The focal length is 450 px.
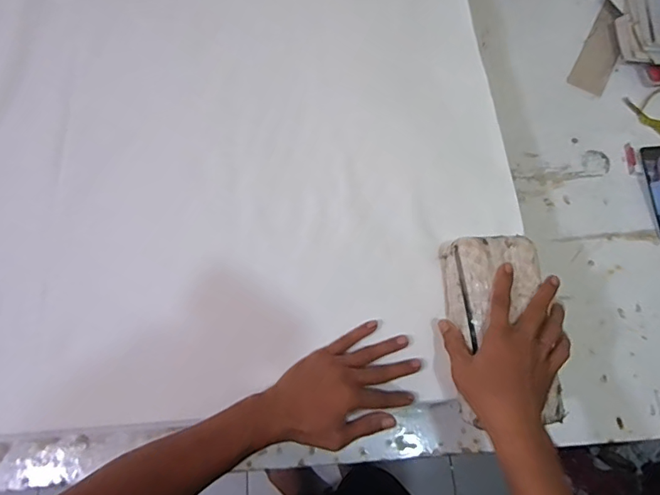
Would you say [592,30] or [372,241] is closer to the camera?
[372,241]

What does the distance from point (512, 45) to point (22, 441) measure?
1.04m

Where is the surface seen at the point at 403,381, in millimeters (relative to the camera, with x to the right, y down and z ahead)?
(92, 161, 562)

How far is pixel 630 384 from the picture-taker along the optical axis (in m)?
0.66

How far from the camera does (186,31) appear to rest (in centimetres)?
68.1

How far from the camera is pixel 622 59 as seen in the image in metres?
0.81

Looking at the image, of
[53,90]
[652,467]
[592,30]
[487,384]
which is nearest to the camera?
[487,384]

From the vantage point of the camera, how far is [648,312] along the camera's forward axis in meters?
0.68

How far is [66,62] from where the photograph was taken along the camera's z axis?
0.68 meters

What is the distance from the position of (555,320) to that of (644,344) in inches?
10.66

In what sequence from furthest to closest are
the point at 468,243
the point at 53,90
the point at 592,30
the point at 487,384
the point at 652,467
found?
the point at 652,467, the point at 592,30, the point at 53,90, the point at 468,243, the point at 487,384

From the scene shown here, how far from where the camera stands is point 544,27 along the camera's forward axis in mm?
849

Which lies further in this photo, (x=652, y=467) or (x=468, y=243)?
(x=652, y=467)

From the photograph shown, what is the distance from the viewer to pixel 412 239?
1.991ft

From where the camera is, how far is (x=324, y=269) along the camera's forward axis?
0.60 meters

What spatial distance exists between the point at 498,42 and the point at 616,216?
1.300 ft

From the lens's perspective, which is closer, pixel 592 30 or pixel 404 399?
pixel 404 399

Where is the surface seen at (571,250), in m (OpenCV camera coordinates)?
(0.394, 0.002, 0.716)

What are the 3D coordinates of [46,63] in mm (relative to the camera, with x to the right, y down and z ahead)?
(-431, -284, 684)

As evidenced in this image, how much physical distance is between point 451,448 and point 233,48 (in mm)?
669

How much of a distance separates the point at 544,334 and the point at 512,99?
1.597ft

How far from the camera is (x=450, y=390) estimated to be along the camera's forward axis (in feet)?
1.84

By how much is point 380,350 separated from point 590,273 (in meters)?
0.39
